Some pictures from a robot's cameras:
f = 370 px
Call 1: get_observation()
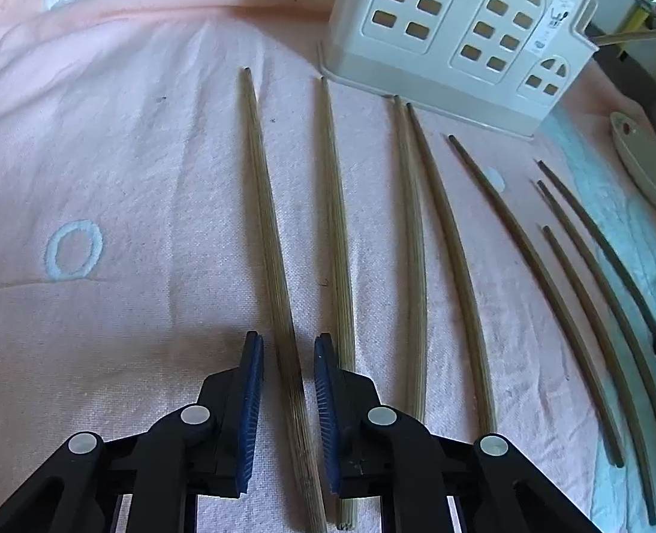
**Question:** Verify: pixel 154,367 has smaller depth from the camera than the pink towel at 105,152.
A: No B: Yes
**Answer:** B: Yes

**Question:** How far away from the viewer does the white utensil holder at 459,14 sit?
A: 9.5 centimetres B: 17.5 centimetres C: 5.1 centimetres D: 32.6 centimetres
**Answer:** B: 17.5 centimetres

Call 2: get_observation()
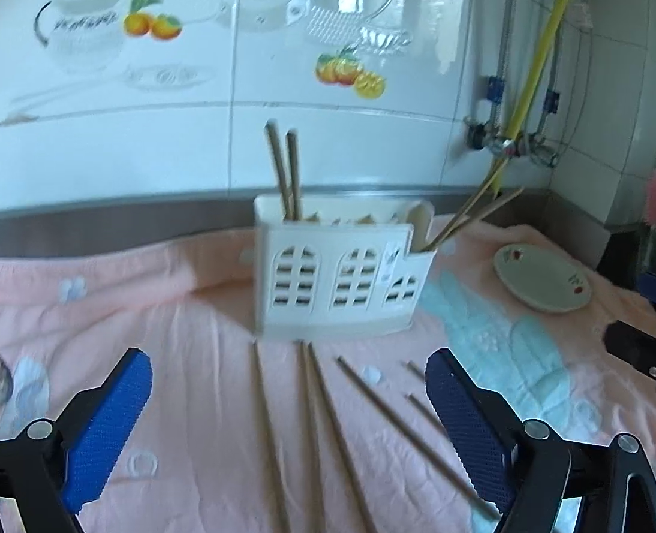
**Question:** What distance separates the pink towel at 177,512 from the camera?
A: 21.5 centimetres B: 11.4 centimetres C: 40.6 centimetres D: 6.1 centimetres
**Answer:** A: 21.5 centimetres

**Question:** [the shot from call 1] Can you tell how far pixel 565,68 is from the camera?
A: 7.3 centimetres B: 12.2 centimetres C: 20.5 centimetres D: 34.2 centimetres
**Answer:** C: 20.5 centimetres

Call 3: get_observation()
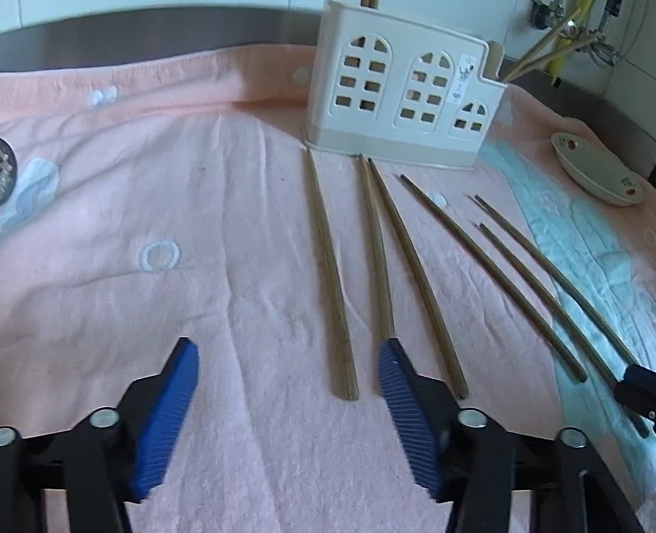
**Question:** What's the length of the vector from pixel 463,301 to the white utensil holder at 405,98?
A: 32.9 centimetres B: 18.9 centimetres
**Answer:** B: 18.9 centimetres

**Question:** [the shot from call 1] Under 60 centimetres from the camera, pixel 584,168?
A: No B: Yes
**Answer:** B: Yes

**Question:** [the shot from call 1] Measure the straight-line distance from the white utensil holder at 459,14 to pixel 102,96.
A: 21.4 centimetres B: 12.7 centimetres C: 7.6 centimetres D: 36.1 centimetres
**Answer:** A: 21.4 centimetres

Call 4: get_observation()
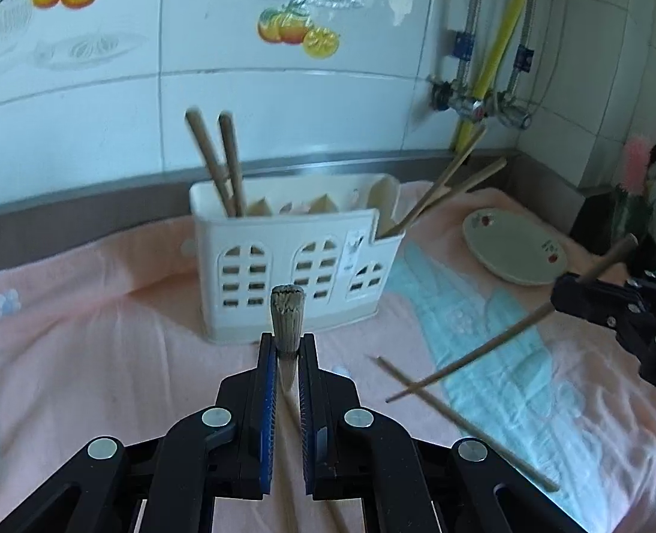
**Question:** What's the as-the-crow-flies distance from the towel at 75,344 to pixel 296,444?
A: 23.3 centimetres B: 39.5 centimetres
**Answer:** A: 23.3 centimetres

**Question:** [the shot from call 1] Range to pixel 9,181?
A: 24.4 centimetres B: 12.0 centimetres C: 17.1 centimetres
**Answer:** B: 12.0 centimetres

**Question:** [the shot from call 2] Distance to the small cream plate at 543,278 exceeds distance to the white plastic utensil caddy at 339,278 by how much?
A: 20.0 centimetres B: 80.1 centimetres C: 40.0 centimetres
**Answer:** A: 20.0 centimetres

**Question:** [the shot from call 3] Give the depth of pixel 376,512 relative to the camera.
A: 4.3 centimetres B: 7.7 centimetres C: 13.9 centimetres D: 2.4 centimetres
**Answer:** C: 13.9 centimetres

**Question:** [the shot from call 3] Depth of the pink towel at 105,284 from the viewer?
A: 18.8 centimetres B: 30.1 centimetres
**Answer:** A: 18.8 centimetres

